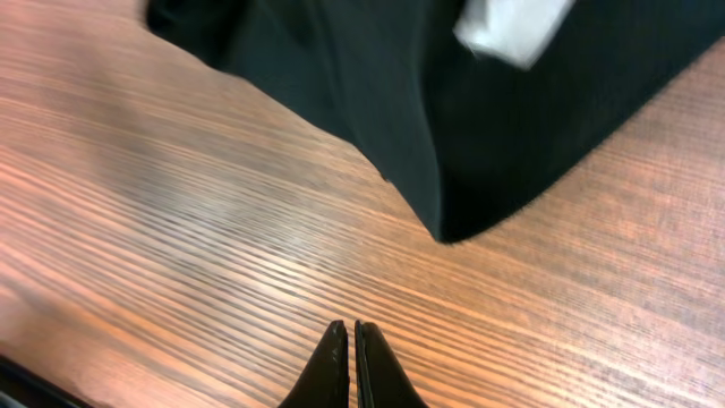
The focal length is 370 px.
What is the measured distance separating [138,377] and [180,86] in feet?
0.792

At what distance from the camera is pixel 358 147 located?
17.9cm

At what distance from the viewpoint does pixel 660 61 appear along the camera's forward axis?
131 mm

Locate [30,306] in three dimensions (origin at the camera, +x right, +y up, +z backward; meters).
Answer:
(-0.292, -0.092, -0.324)

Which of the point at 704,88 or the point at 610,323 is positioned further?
the point at 610,323

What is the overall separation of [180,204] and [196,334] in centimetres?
9.7

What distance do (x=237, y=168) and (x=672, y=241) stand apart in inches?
8.13

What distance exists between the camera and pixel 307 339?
224 millimetres

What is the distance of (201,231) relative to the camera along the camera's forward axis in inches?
9.03

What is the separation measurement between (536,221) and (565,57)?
2.65 inches

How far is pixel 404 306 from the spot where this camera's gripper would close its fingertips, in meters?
0.105

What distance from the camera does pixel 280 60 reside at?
6.76 inches

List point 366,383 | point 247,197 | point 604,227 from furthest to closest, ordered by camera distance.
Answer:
point 247,197, point 604,227, point 366,383

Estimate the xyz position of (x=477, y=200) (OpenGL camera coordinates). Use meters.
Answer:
(0.053, 0.001, -0.166)

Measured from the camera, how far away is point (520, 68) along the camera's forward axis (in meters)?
0.145

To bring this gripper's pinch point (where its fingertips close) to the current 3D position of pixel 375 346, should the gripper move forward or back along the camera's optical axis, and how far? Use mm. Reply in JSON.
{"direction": "back", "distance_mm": 19}

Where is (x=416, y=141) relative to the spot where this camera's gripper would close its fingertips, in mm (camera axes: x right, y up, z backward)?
(26, 63, -70)

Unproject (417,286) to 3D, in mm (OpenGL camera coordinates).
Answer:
(30, -43, -189)

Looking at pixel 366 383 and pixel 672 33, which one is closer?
pixel 366 383

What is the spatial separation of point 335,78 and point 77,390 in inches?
14.96

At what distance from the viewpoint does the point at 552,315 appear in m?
0.170

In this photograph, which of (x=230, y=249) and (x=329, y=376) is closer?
(x=329, y=376)

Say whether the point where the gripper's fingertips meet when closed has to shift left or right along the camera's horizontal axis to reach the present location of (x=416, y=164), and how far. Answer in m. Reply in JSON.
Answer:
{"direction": "right", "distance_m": 0.026}

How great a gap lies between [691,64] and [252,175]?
0.642ft

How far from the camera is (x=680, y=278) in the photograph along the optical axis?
0.148 metres

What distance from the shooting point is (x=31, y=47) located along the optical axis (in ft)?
0.774

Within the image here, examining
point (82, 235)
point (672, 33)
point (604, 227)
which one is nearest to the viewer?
point (672, 33)
